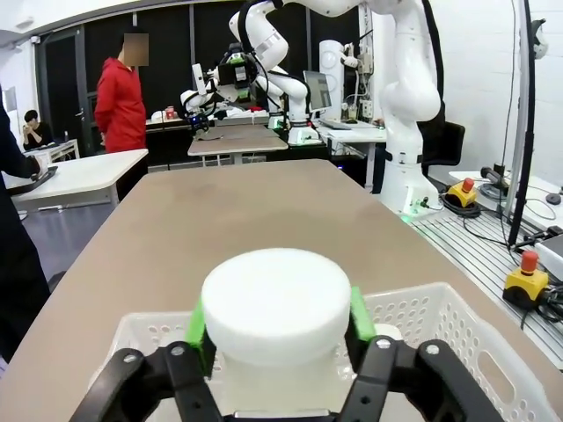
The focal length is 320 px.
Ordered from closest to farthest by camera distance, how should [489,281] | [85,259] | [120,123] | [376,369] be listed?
[376,369] < [85,259] < [489,281] < [120,123]

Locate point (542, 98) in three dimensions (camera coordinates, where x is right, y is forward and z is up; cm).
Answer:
(218.0, 185.5, 99.1)

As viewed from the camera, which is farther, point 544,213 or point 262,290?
point 544,213

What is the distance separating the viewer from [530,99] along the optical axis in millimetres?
501

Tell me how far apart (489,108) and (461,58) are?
692 millimetres

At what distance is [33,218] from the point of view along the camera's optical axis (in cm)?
321.2

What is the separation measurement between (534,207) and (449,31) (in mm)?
3049

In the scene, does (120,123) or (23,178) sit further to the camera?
(120,123)

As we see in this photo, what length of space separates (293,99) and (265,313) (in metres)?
1.95

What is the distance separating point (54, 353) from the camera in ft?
0.86

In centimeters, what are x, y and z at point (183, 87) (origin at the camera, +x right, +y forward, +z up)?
(-145.8, 439.9, 196.1)

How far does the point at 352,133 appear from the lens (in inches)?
85.06

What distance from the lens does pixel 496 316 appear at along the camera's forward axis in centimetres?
30.7

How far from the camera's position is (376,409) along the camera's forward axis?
7.2 centimetres

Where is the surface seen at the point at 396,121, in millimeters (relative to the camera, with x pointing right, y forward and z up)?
(340, 862, 279)

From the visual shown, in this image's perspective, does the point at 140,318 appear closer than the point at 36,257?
Yes

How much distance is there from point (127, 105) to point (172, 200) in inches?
67.75

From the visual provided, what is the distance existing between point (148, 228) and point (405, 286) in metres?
0.45

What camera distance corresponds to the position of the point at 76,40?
12.535 feet

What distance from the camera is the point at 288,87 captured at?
1838 millimetres

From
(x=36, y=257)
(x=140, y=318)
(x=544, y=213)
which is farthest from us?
(x=36, y=257)

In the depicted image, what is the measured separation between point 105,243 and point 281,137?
191.5 centimetres

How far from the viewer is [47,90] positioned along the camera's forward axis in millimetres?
4036
